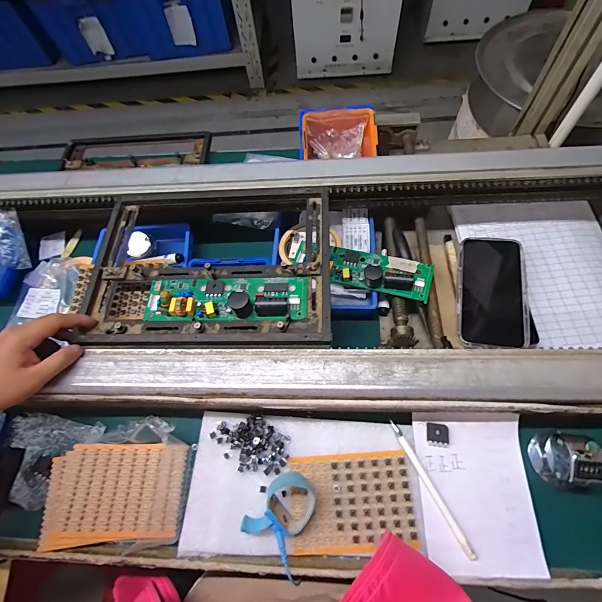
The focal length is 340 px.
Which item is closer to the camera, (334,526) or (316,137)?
(334,526)

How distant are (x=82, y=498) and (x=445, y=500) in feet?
1.236

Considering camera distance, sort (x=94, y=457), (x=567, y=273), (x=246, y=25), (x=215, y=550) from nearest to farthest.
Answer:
(x=215, y=550)
(x=94, y=457)
(x=567, y=273)
(x=246, y=25)

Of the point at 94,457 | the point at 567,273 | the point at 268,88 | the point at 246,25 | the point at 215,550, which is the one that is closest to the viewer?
the point at 215,550

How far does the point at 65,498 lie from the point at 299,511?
249 mm

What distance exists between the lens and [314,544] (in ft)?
1.101

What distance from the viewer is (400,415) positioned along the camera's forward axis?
1.221 feet

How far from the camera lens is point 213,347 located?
1.232ft

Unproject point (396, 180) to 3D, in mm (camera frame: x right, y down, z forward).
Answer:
(130, -164, 462)

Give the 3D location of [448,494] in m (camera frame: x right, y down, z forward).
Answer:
(0.147, 0.192, 0.339)

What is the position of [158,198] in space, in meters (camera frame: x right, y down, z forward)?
(-0.205, -0.148, 0.490)

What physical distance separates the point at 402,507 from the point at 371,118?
1.759ft

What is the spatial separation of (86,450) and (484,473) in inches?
16.86

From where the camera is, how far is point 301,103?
1806mm

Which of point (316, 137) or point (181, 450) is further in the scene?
point (316, 137)

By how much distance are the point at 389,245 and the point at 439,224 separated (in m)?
0.135

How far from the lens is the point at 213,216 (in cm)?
59.0

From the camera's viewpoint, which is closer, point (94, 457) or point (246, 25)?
point (94, 457)

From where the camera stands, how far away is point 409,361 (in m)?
0.343

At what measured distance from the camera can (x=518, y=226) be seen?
20.73 inches

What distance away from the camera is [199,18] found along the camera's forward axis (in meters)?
1.631

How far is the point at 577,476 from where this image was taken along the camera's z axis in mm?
309

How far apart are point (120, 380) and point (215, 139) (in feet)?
4.922
